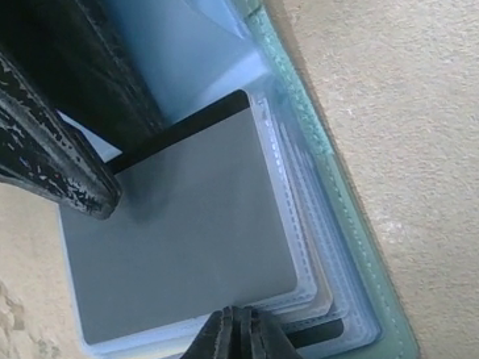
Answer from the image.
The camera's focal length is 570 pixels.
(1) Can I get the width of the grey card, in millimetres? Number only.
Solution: 48
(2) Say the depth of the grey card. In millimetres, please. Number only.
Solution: 162
